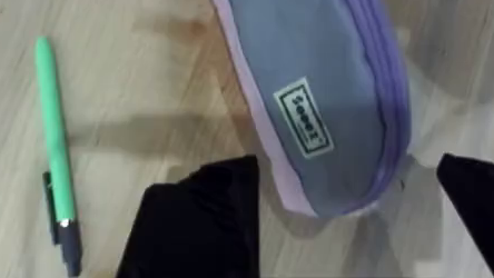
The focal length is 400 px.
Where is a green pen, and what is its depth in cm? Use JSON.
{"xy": [55, 150], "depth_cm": 24.4}
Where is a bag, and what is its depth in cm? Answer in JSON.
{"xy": [318, 100], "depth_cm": 20.1}
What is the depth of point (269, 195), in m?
0.262
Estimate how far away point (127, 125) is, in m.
0.257
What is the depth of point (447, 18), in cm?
28.9
